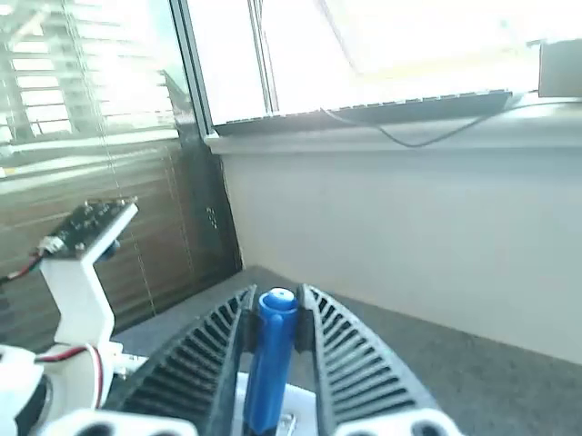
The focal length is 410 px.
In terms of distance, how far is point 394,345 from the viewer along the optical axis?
20.98 inches

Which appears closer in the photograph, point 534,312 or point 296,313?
point 296,313

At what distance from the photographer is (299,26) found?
98.2 centimetres

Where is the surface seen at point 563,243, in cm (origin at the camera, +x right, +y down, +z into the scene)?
(27.2, 2.7, 42.8)

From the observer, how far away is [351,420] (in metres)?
0.078

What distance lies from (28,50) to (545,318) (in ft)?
2.735

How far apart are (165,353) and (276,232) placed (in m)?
0.679

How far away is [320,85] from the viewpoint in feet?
3.389

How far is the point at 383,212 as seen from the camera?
0.580 m

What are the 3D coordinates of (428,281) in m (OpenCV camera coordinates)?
(0.173, 0.086, 0.560)

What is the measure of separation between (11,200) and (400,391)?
74.4cm

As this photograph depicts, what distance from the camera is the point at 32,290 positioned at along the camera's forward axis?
2.226ft

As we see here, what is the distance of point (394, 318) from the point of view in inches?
23.27

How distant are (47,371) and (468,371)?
0.428 m

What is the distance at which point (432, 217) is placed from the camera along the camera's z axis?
527 millimetres

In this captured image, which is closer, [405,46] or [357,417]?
[357,417]

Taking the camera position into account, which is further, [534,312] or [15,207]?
[15,207]

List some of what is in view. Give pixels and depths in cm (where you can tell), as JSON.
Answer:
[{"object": "window", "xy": [409, 46]}, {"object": "blue pen", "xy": [270, 364], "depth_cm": 12.1}]
